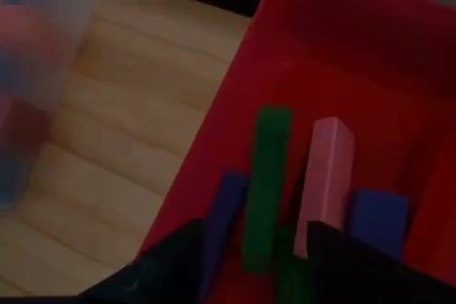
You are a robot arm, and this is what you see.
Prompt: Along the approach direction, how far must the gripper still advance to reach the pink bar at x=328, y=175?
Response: 0.050 metres

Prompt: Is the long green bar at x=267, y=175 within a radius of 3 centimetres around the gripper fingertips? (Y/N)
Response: N

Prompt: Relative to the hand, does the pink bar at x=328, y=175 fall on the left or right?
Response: Right

